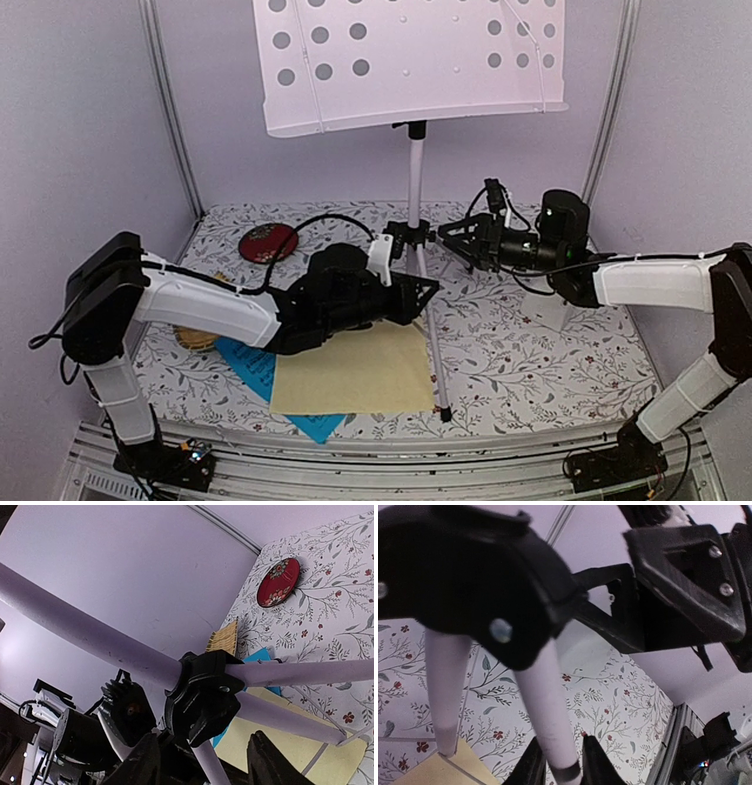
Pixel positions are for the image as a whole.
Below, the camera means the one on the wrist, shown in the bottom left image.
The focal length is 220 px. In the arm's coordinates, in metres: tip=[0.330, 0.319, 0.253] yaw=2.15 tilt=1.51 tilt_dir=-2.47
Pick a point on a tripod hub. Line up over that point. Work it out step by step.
Tripod hub: at (203, 697)
Going straight down, the gripper lands at: (371, 770)
Offset right in the picture ≈ 0.003 m
Offset up in the picture ≈ 0.025 m
Picture right, in the arm's axes = (cos(yaw), sin(yaw)) = (cos(2.15), sin(2.15)) = (-0.547, 0.837)
Picture up, in the arm's axes = (-sin(yaw), cos(yaw)) = (-0.837, -0.547)
Move = offset right × picture right + offset up × picture up = 0.003 × (-0.547, 0.837) + 0.025 × (-0.837, -0.547) = (-0.023, -0.011) m
Goal = tip + move = (0.330, 0.319) + (-0.023, -0.011) = (0.307, 0.308) m
Length of the move = √((-0.023)² + (-0.011)²) = 0.025 m
Lined up already (within 0.02 m)? 0.025 ≥ 0.02, so no
